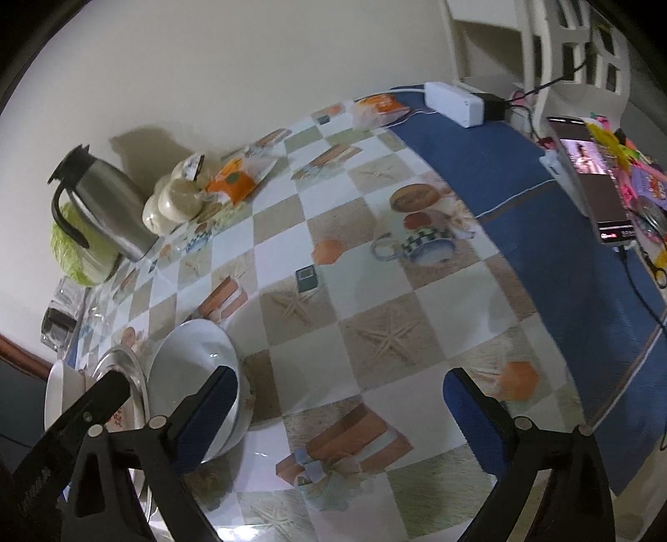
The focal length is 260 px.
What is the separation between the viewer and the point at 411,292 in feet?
0.66

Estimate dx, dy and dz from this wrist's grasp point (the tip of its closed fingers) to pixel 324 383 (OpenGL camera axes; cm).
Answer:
(-1.1, -3.2, -5.9)

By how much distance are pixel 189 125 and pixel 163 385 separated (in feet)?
1.53

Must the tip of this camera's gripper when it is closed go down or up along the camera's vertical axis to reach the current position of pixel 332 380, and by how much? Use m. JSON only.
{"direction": "down", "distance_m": 0.029}

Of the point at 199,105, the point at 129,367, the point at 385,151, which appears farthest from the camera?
the point at 199,105

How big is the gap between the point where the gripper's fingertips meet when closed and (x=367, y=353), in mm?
64

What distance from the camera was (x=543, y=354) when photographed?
142 mm

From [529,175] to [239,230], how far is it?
1.208 ft

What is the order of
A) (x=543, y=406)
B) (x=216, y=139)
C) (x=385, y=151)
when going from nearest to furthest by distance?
(x=543, y=406), (x=385, y=151), (x=216, y=139)

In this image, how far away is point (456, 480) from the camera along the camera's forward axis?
0.411 ft

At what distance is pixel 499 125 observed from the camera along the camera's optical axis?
27.0 centimetres

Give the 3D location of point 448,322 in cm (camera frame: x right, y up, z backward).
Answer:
(8.3, -2.1, -18.0)

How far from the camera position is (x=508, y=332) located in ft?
0.53

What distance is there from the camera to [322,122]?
38.8 centimetres

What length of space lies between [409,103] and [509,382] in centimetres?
44.5

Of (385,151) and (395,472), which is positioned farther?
(385,151)

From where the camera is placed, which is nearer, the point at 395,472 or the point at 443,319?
the point at 395,472

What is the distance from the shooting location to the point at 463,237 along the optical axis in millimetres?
207

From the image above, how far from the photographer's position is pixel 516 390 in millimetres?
139

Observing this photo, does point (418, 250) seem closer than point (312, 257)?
Yes

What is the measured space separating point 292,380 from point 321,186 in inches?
8.86

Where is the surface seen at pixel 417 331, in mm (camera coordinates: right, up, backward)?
(60, -28, -185)

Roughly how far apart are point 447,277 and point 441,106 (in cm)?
31.3

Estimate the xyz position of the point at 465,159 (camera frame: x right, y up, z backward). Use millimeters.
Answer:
(153, 162, -250)

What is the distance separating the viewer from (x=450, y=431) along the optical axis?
144 mm

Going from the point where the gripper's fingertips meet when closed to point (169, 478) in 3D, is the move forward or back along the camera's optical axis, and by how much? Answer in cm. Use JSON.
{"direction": "back", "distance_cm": 8.7}

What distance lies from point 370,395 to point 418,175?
0.758ft
